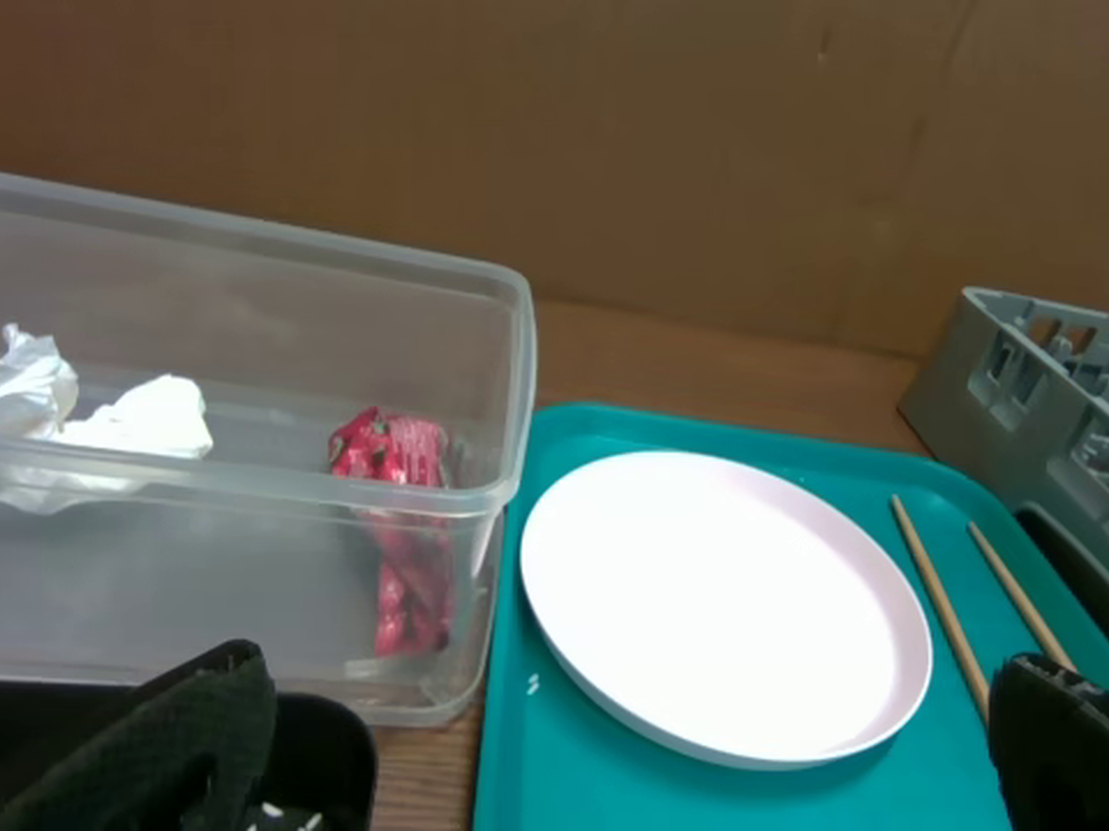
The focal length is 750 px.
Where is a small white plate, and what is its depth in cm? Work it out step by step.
Pixel: (728, 608)
Edge pixels: (524, 536), (925, 690)
Apparent span = √((925 - 524)² + (690 - 536)²) = 430 px
Real span ≈ 18.1 cm
Distance from the camera = focal length · real span / apparent span = 750 · 18.1 / 430 = 31.6 cm
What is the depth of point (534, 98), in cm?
53.2
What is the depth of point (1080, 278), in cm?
66.3
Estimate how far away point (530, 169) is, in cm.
55.8
